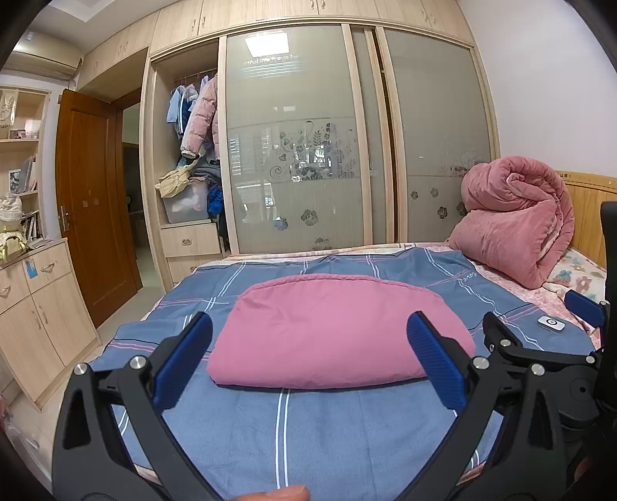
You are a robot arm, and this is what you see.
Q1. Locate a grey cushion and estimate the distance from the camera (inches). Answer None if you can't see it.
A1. None

Q2. is the camera less than 10 inches away from the pink garment
Answer None if you can't see it.
A2. no

